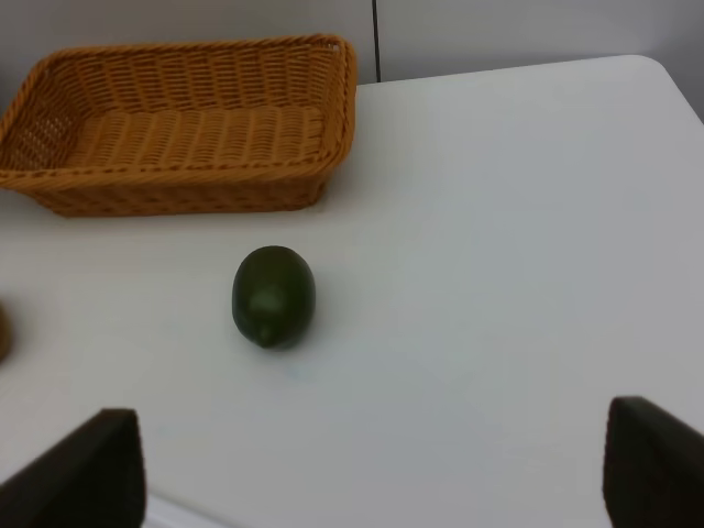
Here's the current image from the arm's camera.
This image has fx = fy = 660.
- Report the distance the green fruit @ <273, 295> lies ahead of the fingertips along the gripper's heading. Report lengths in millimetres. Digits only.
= 279
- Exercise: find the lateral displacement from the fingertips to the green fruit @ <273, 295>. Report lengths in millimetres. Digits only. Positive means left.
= +52
